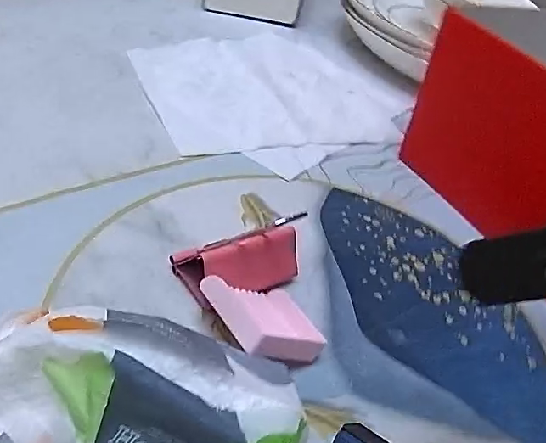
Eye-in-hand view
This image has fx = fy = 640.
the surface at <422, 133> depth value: 39.6 cm
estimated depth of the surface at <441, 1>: 48.1 cm
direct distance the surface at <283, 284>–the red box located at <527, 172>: 15.5 cm
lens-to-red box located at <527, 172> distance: 33.7 cm
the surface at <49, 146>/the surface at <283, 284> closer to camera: The surface at <283, 284>
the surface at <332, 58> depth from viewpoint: 52.1 cm
